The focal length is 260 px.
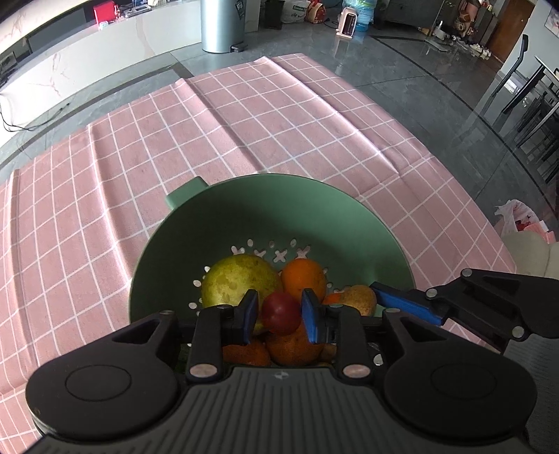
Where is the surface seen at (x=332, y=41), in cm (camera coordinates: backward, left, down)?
(-139.7, -35.0, -130.8)

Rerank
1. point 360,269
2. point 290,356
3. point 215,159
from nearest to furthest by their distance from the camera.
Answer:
1. point 290,356
2. point 360,269
3. point 215,159

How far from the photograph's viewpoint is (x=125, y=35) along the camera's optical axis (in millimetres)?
871

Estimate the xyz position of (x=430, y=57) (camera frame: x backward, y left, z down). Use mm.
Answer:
(-1663, -1357, -1591)

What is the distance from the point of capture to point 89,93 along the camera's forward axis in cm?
92.5

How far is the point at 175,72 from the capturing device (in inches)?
40.43

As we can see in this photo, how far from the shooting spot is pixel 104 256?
0.224 meters

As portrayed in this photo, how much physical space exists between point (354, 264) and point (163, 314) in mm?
169

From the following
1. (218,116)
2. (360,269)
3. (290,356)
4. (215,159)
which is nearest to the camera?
(290,356)

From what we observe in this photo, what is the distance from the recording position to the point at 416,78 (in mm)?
1333

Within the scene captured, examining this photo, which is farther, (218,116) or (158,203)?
(218,116)

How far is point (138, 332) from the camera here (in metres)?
0.078

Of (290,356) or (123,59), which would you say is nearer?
(290,356)

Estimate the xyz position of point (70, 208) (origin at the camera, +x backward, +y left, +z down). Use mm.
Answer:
(-241, 257, -30)

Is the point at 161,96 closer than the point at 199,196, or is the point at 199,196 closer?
the point at 199,196

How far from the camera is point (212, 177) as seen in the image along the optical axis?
0.281 meters

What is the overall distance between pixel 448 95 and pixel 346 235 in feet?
5.970

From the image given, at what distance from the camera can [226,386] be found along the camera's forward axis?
0.054 meters

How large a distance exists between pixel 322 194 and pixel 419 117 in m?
1.252

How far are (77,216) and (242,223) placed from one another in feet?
0.680

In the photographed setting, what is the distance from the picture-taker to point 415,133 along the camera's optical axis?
3.325ft

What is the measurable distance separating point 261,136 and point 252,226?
0.484 ft

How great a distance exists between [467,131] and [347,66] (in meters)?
0.800
